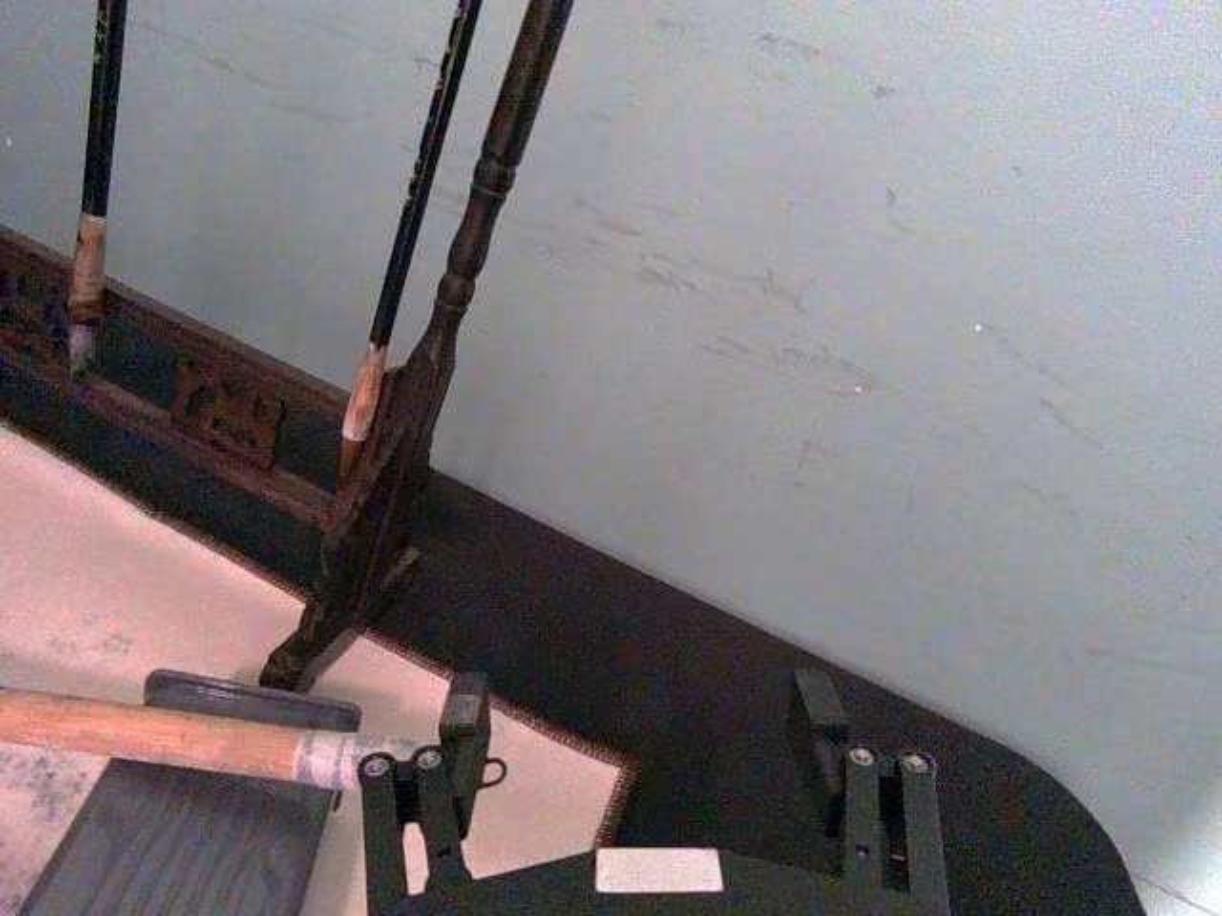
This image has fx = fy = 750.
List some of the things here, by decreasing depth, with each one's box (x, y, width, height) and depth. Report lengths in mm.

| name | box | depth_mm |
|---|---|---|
| beige mat | [0, 426, 632, 490] | 299 |
| black calligraphy brush | [340, 0, 141, 483] | 269 |
| wooden handled brush | [0, 689, 422, 101] | 191 |

